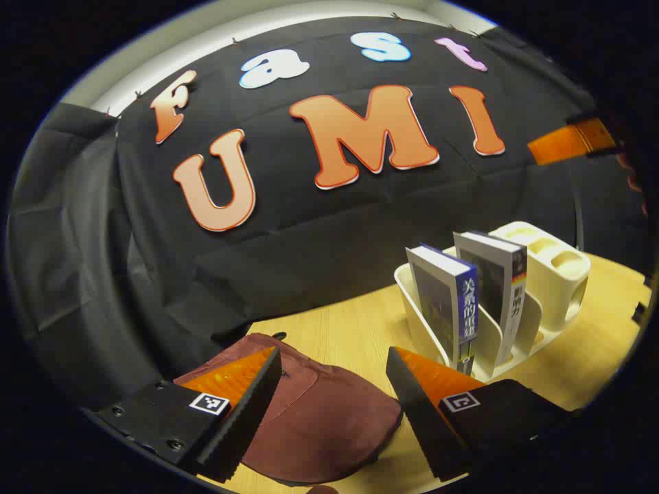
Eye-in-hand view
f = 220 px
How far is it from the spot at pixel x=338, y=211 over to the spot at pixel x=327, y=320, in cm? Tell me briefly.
Roughly 37 centimeters in a straight line.
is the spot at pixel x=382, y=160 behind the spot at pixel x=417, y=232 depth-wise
Nope.
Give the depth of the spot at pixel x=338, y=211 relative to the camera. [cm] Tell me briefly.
Roughly 61 centimeters from the viewpoint.
